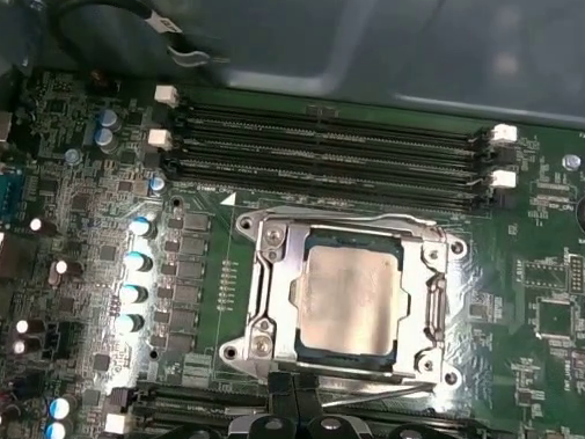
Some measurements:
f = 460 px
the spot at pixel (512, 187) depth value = 20 centimetres
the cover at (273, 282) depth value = 19 centimetres
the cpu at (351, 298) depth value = 19 centimetres
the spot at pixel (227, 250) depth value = 20 centimetres
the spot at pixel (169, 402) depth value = 18 centimetres
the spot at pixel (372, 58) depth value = 18 centimetres
